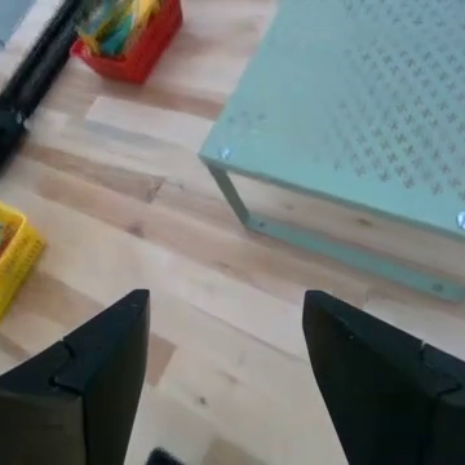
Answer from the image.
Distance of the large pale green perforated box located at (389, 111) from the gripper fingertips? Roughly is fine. Around 0.25 m to the large pale green perforated box located at (389, 111).
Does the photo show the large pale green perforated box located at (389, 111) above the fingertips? Yes.
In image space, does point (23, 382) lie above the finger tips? No.
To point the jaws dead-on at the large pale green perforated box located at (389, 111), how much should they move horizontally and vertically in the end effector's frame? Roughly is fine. To center the large pale green perforated box located at (389, 111) on the tool axis, the gripper moves 0.13 m right and 0.03 m up.
